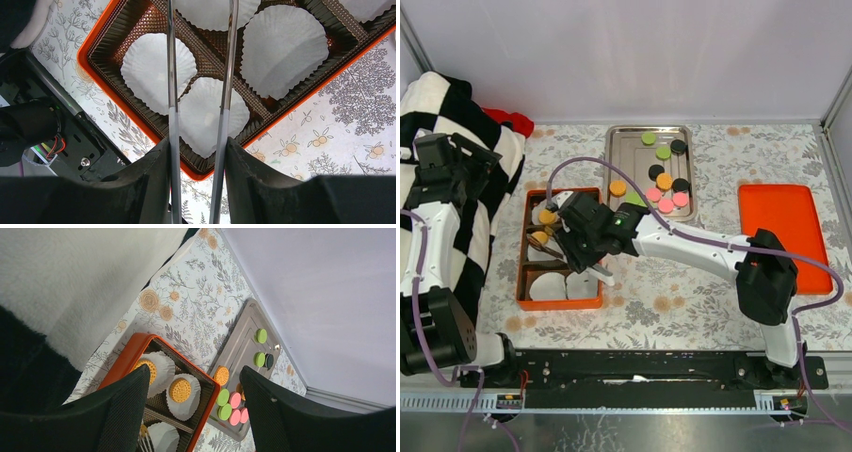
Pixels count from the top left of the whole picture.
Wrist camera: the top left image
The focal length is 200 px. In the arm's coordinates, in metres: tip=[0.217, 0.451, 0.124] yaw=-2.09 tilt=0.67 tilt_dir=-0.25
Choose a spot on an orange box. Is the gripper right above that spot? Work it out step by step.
Orange box: pixel (92, 69)
Going straight down, the gripper lands at: (218, 109)
Gap right in the picture ≈ -0.136 m
Gap up in the picture ≈ 0.050 m
Picture right, in the arm's axes = (cos(yaw), sin(yaw)) = (cos(-2.09), sin(-2.09)) = (-0.496, -0.868)
Picture up, in the arm's axes = (-sin(yaw), cos(yaw)) = (0.868, -0.496)
Move = gap right · picture right + gap up · picture up = -0.136 · (-0.496, -0.868) + 0.050 · (0.868, -0.496) = (0.111, 0.093) m
Target = tip + move = (0.217, 0.451) + (0.111, 0.093) = (0.328, 0.544) m
Distance to move = √(0.111² + 0.093²) = 0.145 m
Lined up (within 0.02 m)? 0.145 ≥ 0.02, so no
